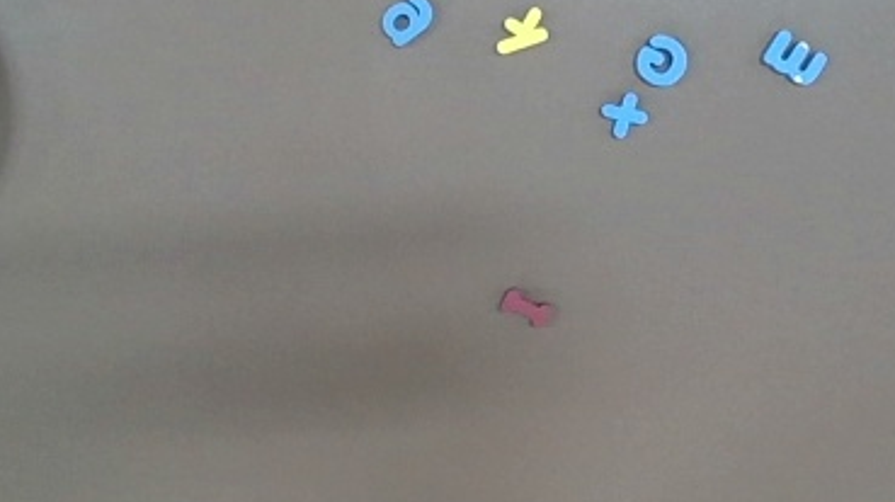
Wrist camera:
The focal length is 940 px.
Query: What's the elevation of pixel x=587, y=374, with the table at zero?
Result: Its height is 0.0 cm.
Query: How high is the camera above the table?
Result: The camera is at 61.5 cm.
